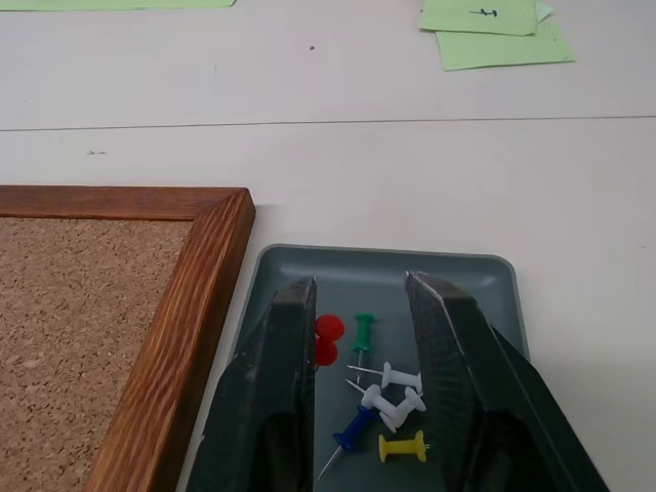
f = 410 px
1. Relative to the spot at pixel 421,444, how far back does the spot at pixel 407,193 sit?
7.4 cm.
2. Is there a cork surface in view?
Yes, there is a cork board at the left.
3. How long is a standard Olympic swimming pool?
50 metres
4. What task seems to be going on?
Picking up push pins
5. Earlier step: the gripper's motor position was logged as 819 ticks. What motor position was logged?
819 ticks
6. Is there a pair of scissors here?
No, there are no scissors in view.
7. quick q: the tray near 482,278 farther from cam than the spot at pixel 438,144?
No.
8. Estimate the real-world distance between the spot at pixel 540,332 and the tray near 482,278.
2.8 cm.
